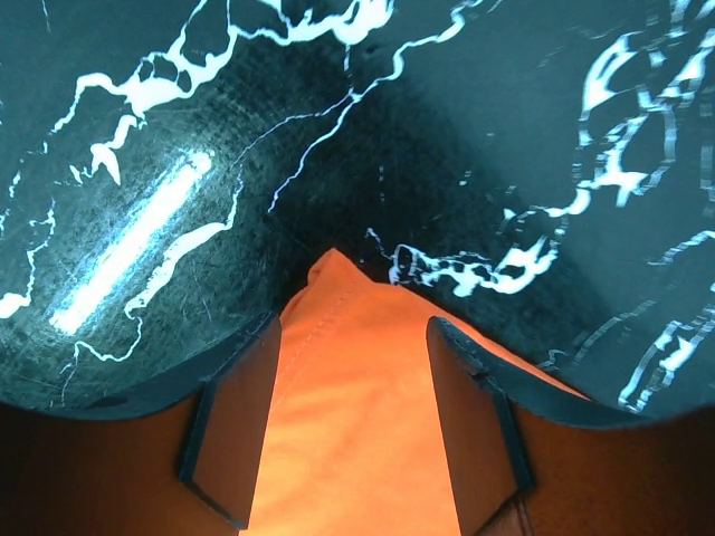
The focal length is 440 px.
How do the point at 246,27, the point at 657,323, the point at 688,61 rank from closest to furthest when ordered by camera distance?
the point at 246,27, the point at 688,61, the point at 657,323

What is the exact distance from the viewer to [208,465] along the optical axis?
8.1 centimetres

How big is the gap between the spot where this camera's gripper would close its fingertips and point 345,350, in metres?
0.023

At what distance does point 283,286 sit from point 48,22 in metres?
0.107

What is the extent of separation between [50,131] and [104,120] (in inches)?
0.66

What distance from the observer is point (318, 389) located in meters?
0.172

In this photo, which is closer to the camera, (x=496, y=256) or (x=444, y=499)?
(x=496, y=256)

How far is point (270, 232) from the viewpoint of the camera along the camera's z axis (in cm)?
15.4

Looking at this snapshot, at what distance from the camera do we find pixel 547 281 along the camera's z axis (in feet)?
0.571

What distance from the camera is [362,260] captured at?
0.161 meters

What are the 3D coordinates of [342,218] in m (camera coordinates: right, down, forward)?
(-0.006, -0.019, 0.156)

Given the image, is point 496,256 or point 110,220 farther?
point 496,256

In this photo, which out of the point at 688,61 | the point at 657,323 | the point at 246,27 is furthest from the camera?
the point at 657,323

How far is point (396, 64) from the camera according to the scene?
5.69 inches

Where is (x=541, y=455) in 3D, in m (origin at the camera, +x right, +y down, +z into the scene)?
(0.026, 0.026, 0.061)

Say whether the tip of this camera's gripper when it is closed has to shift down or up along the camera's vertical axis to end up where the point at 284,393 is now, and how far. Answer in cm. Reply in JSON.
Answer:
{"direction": "down", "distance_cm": 2.8}

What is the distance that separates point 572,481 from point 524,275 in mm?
125

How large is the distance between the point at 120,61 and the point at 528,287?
0.164 metres

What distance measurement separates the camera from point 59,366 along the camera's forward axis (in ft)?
0.515

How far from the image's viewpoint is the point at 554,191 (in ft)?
0.539

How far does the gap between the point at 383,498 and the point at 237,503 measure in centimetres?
10.9

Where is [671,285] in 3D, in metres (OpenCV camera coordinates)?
(0.133, 0.006, 0.183)

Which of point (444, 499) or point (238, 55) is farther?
point (444, 499)

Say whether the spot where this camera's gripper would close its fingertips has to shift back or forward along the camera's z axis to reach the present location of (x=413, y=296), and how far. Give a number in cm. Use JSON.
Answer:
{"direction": "forward", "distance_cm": 1.9}

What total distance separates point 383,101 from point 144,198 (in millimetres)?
87

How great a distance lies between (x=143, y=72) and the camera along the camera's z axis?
135 mm

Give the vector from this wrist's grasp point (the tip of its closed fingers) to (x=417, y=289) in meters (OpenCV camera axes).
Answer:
(0.024, -0.012, 0.018)
